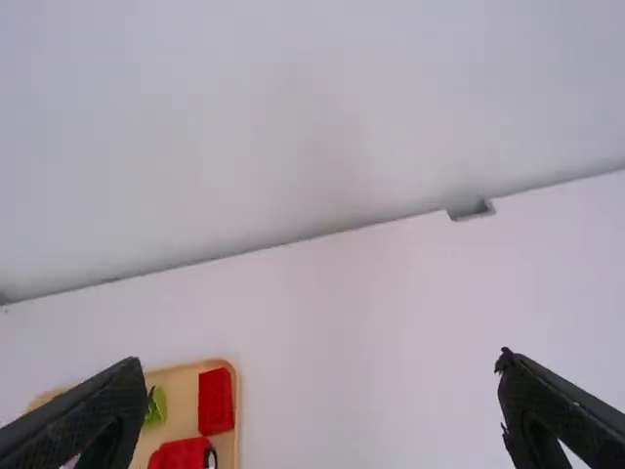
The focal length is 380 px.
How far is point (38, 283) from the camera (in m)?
0.612
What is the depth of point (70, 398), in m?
0.071
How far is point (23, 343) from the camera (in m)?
0.541
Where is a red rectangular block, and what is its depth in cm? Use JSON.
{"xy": [216, 401], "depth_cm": 40.6}
